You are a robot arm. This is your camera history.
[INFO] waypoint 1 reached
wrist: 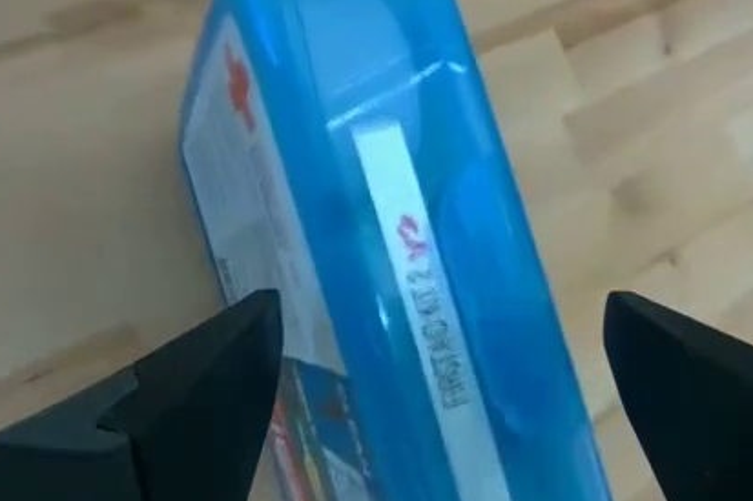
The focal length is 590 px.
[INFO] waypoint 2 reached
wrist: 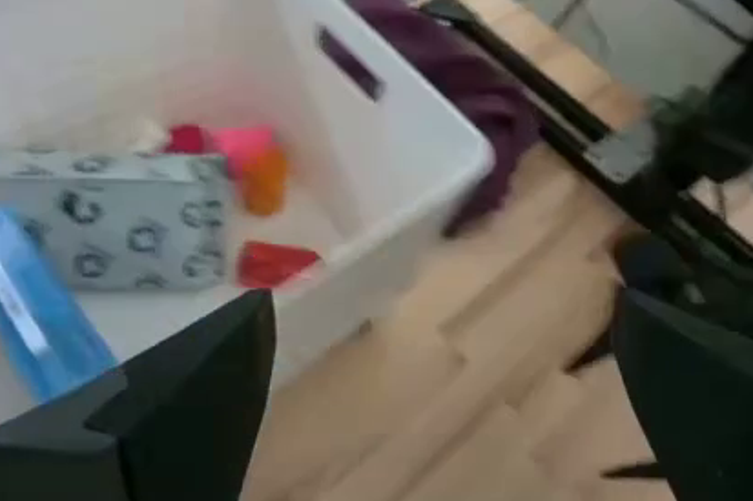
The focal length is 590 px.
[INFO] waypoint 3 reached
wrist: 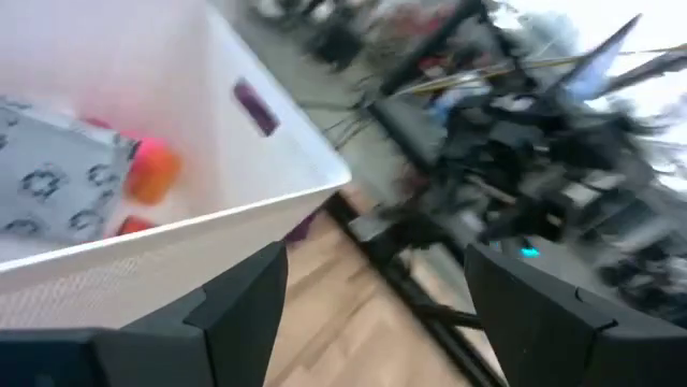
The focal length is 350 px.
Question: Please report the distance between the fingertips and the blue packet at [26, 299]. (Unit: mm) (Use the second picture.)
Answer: Approx. 368 mm

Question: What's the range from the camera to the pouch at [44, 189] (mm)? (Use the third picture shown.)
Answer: Approx. 317 mm

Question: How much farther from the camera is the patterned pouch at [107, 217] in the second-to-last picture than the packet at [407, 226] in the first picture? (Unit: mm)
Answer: 362 mm

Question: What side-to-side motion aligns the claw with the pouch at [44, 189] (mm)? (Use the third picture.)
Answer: Left: 290 mm

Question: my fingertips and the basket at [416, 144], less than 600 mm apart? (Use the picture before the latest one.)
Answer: Yes

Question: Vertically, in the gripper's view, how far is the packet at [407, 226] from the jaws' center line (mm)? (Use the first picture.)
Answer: Up: 19 mm

